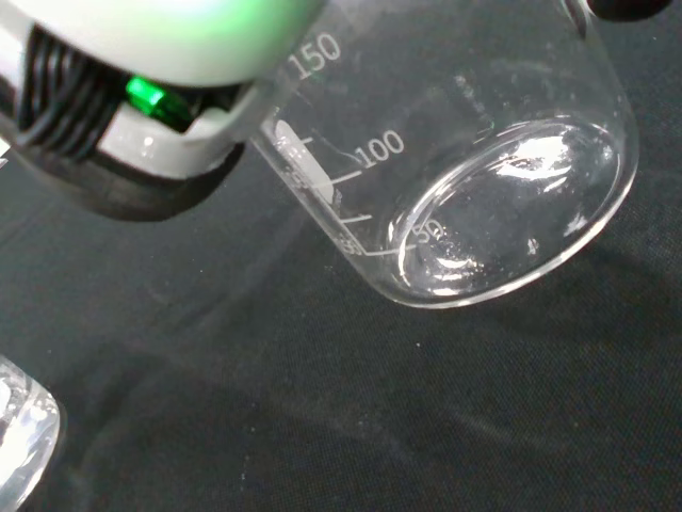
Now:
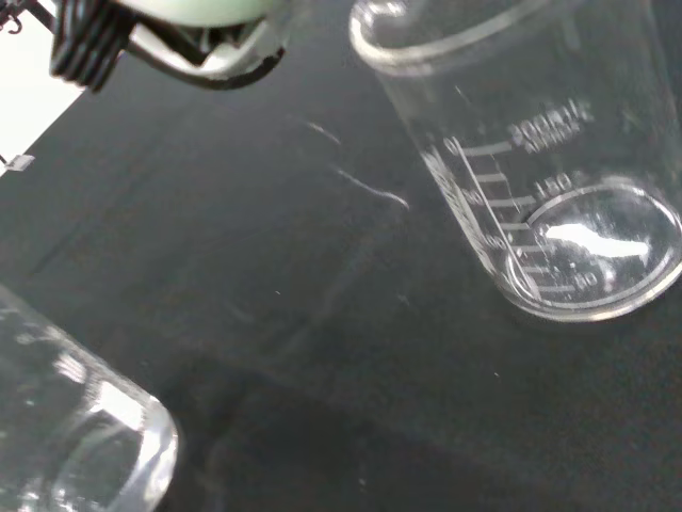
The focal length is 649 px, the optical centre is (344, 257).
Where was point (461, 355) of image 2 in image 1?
[382, 325]
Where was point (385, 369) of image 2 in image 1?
[295, 346]
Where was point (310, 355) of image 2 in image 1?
[218, 335]
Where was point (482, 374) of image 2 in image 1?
[401, 346]
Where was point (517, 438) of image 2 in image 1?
[431, 419]
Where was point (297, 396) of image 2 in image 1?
[195, 380]
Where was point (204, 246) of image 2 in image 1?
[139, 231]
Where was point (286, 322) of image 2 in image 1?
[201, 301]
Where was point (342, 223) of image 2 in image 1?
[281, 197]
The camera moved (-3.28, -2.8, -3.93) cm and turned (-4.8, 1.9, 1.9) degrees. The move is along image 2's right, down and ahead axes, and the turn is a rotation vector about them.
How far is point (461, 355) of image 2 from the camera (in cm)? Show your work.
Match in image 1: (382, 325)
Lens distortion: small
With the camera's turn undone = (382, 325) rotated by (4.8, -1.9, -1.9) degrees = (362, 269)
Disparity in x = 362 - 461 = -99 px
Pixels from centre = 362 - 344 = 18 px
Depth = (focal length · move right - pixels from centre · move ahead) / disparity = (649 · (-3.28) - 18 · (-3.93)) / (-99) = (-2128.72 - (-70.74)) / (-99) = -2057.98 / (-99) = 20.8 cm
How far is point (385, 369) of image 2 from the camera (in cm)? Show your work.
Match in image 1: (295, 346)
Lens distortion: small
With the camera's turn undone = (295, 346) rotated by (4.8, -1.9, -1.9) degrees = (276, 293)
Disparity in x = 276 - 385 = -109 px
Pixels from centre = 276 - 344 = -68 px
Depth = (focal length · move right - pixels from centre · move ahead) / disparity = (649 · (-3.28) - (-68) · (-3.93)) / (-109) = (-2128.72 - 267.24) / (-109) = -2395.96 / (-109) = 22.0 cm
